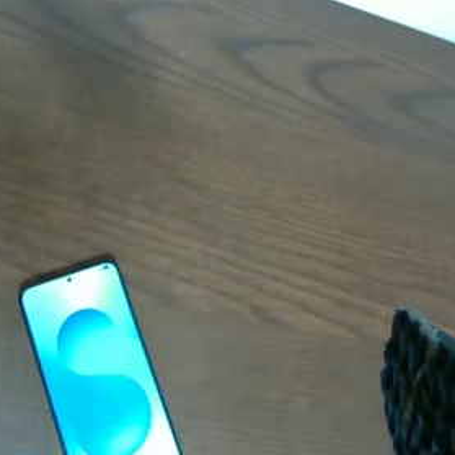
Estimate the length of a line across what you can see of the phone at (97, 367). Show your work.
Real size ≈ 7.3 cm
Endpoints: (44, 385), (145, 352)
Size in pixels = √((145 - 44)² + (385 - 352)²) = 106 px
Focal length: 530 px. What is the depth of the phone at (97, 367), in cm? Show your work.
Distance from the camera = focal length · real size / size in pixels = 530 · 7.3 / 106 = 36.5 cm
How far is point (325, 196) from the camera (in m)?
0.490
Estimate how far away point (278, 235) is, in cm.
46.1
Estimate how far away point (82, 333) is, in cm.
37.4
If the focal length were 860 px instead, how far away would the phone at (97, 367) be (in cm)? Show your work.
Distance from the camera = focal length · real size / size in pixels = 860 · 7.3 / 106 = 59.2 cm
